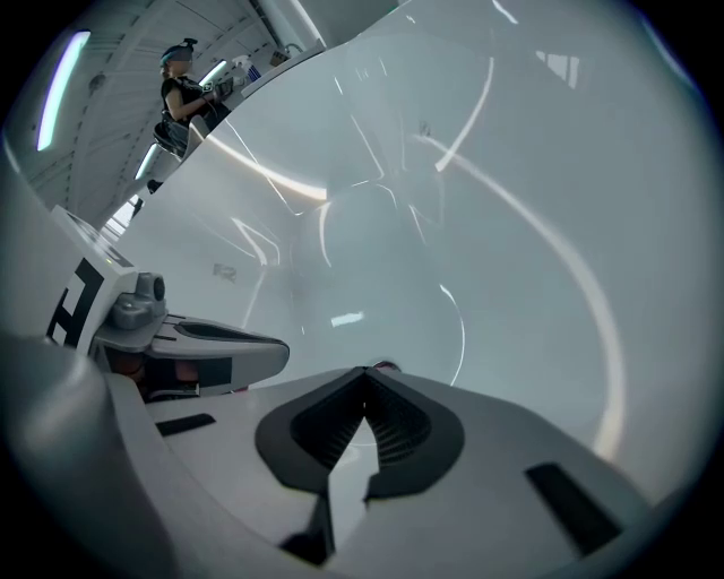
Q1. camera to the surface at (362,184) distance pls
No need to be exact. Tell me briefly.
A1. It's 532mm away.

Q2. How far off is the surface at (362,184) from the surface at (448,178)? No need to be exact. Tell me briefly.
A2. Somewhere around 392mm.

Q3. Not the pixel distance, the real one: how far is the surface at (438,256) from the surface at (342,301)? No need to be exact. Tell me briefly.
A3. They're about 225mm apart.

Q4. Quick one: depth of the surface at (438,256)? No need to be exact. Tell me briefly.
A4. Maybe 316mm.

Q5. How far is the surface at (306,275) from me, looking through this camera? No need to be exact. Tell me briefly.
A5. 455mm from the camera.

